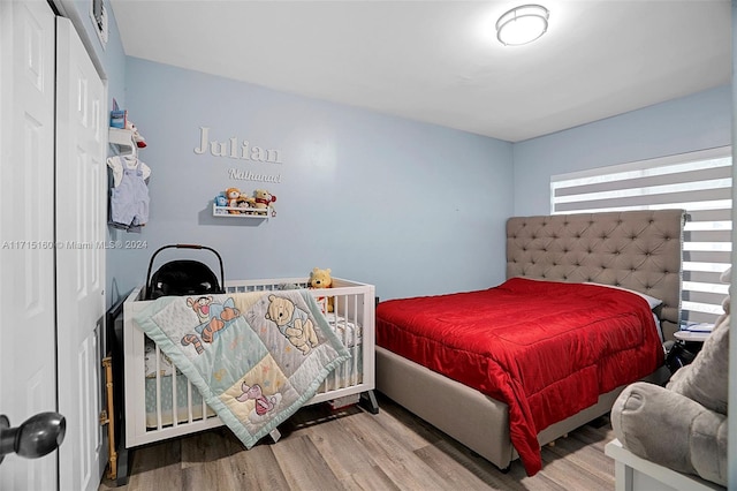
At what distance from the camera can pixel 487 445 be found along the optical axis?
170 centimetres

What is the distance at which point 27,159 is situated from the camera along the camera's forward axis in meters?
0.88

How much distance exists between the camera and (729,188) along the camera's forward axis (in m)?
2.52

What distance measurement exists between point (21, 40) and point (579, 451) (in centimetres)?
272

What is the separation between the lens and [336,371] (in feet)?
7.14

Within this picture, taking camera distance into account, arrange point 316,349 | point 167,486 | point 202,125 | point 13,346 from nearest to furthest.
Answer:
point 13,346, point 167,486, point 316,349, point 202,125

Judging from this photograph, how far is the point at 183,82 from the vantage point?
2350mm

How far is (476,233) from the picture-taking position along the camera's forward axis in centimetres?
375

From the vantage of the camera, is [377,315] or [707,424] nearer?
[707,424]

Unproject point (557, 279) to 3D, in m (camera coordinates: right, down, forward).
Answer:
(1.79, 0.32, 3.40)

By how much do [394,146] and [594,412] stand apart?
242 cm

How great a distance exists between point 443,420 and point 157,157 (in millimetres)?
2327

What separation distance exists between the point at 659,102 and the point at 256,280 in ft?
11.0

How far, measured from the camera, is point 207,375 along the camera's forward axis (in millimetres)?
1746

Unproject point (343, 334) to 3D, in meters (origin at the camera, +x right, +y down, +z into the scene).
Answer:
(-0.15, 0.55, 2.21)

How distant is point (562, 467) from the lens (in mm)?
1769

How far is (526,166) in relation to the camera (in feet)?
12.7

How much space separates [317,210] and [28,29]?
6.58ft

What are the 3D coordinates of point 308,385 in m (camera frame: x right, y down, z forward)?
(-0.34, 0.78, 2.00)

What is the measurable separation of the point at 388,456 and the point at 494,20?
2.25 m

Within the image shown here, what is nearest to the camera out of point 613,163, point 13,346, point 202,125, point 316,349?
point 13,346

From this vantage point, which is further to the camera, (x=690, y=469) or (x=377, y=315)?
(x=377, y=315)

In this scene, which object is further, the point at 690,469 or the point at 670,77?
the point at 670,77
